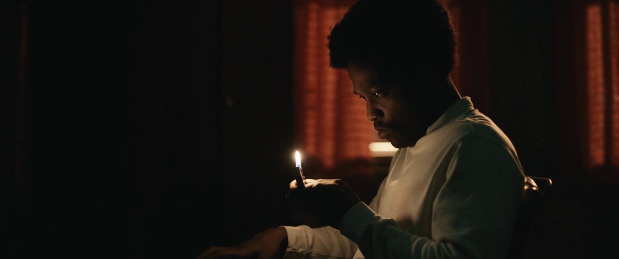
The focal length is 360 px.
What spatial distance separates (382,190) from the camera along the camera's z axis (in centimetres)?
132

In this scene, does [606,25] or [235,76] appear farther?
[606,25]

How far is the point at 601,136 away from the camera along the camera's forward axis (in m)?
3.12

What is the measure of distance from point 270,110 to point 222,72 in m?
0.47

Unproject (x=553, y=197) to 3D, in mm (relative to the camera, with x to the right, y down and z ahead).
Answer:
(2110, 588, 3154)

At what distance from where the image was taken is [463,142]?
0.79 meters

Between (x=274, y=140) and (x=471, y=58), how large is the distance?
1817mm

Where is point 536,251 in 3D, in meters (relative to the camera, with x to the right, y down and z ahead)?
(1.88, 1.02, 3.03)

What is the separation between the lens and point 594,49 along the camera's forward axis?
10.3 feet

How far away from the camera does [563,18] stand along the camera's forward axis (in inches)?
123

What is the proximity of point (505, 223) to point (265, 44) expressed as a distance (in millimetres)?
2182

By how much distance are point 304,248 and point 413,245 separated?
1.76ft

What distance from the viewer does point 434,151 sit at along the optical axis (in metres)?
0.88

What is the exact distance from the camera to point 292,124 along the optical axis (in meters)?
2.79

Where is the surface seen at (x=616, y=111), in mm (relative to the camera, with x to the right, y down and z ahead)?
(2634, -155, 3125)

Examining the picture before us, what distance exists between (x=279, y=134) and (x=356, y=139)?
71cm

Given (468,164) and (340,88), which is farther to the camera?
(340,88)

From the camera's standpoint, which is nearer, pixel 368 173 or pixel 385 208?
pixel 385 208

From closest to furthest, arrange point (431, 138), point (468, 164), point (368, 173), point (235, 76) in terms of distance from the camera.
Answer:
point (468, 164), point (431, 138), point (235, 76), point (368, 173)

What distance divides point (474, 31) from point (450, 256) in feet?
9.35

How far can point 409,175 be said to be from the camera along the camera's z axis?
97cm

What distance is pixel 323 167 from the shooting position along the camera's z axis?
3010 mm

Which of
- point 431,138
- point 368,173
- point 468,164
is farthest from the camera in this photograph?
point 368,173
